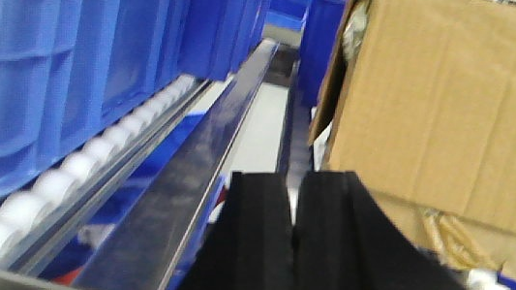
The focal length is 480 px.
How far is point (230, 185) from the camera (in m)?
0.105
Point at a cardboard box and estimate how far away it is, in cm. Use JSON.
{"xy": [466, 106], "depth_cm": 34.4}
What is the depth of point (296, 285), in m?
0.079
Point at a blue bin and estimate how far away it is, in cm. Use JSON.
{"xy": [326, 7], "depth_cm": 64.5}
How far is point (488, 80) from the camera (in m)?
0.340
